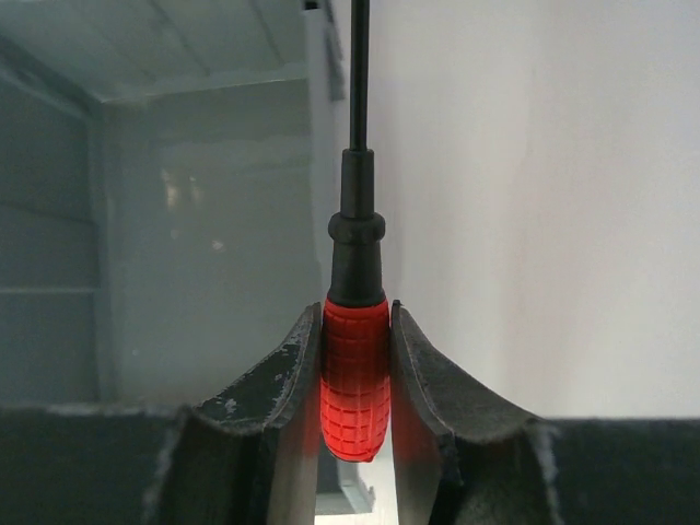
Of the two, the screwdriver at (356, 372) and the spot at (662, 135), the farther is the spot at (662, 135).
The spot at (351, 504) is at a depth of 0.383 m.
How much farther the spot at (1, 365) is than the spot at (51, 476) from the camera: 0.346 m.
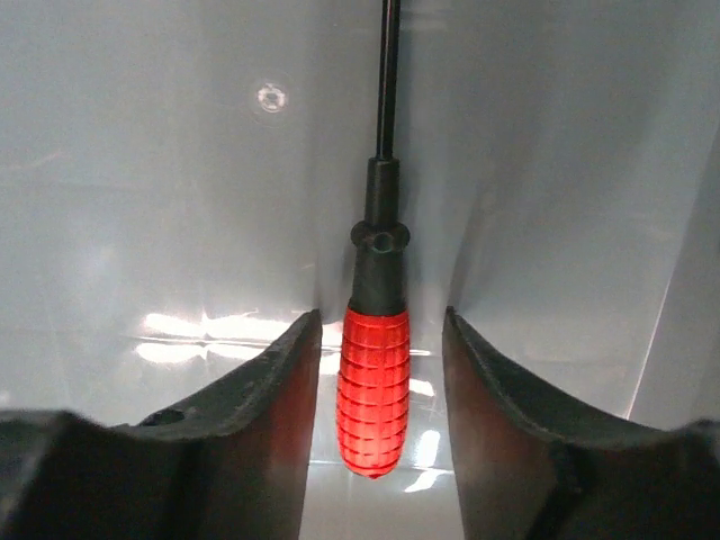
Of the two, the spot at (9, 252) and the spot at (438, 140), the farther is the spot at (9, 252).
The spot at (147, 167) is at a depth of 0.143 m.
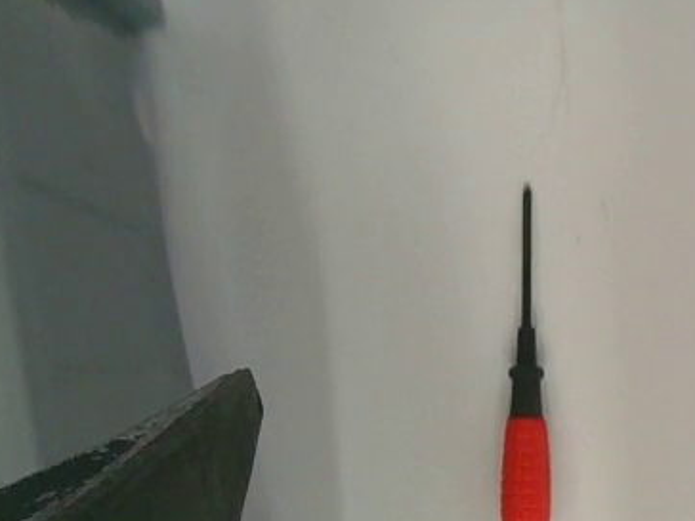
Of the two, the screwdriver at (524, 413) and the spot at (207, 98), the farther is the spot at (207, 98).
The spot at (461, 224) is at a depth of 0.395 m.
